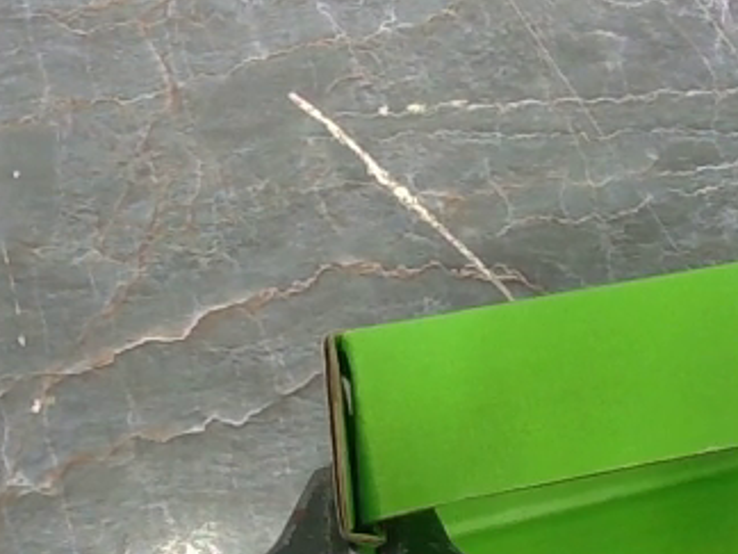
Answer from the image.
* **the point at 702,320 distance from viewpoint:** 11 cm.
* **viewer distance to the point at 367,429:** 10 cm.
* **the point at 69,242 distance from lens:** 19 cm.
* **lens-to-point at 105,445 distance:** 18 cm.
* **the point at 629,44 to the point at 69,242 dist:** 13 cm.
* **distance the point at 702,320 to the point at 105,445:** 12 cm.
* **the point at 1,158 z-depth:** 20 cm.
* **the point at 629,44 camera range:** 21 cm.
